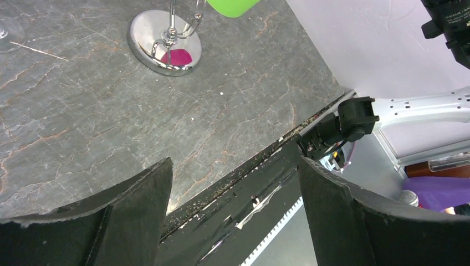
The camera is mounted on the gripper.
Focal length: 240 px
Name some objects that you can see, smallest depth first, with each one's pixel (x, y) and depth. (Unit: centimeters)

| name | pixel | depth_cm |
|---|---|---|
| chrome metal stand | [167, 44] | 45.9 |
| purple cloth | [434, 193] | 70.1 |

